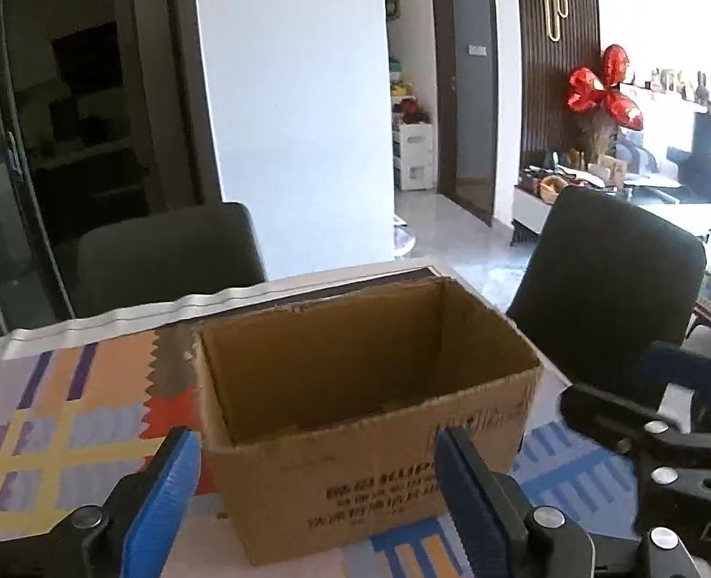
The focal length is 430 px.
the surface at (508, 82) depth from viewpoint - 7.6 feet
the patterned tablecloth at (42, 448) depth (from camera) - 1.2 feet
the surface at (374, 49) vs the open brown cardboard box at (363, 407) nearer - The open brown cardboard box at (363, 407)
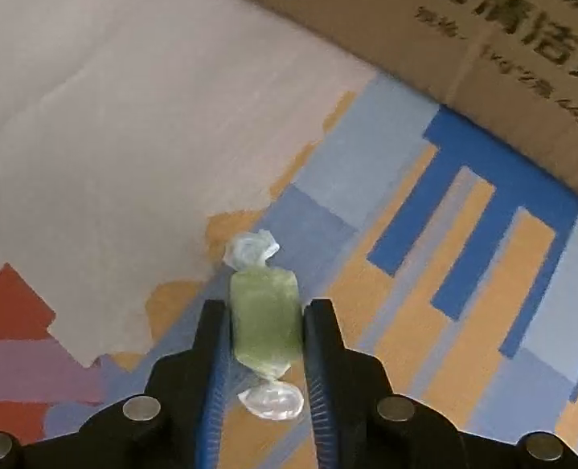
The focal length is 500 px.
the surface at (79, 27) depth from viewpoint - 0.6 feet
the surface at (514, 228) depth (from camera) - 0.5 feet
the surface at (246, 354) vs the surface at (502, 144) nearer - The surface at (246, 354)
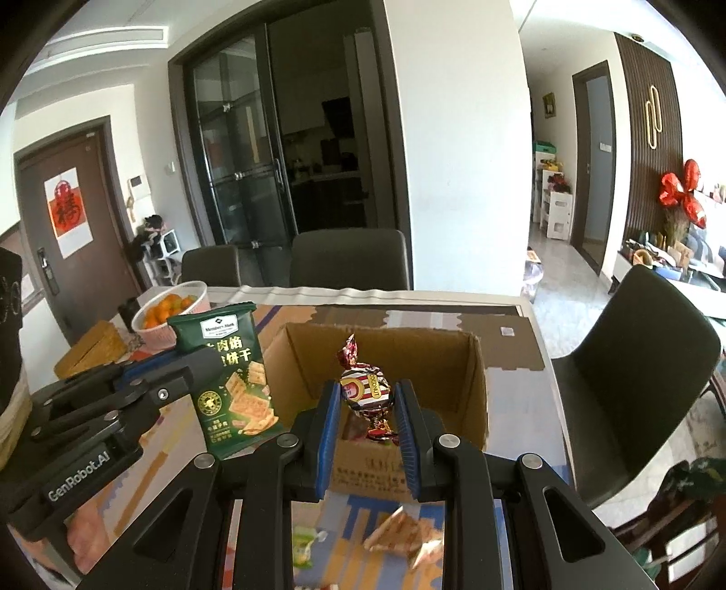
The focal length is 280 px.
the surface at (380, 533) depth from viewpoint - 0.7 feet
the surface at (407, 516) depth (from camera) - 0.8 feet
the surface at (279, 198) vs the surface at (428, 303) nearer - The surface at (428, 303)
